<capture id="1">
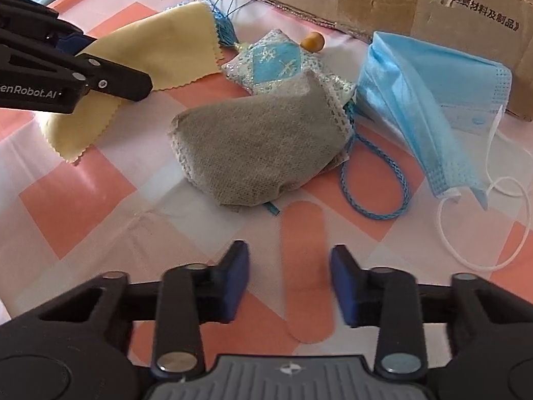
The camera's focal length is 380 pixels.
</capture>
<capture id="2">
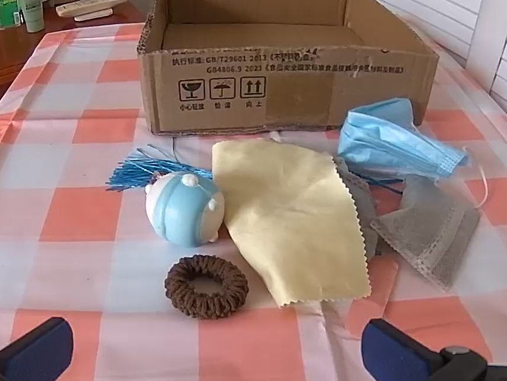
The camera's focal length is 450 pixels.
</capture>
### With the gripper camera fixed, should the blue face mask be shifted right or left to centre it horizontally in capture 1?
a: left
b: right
a

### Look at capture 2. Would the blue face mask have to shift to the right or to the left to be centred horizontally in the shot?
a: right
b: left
b

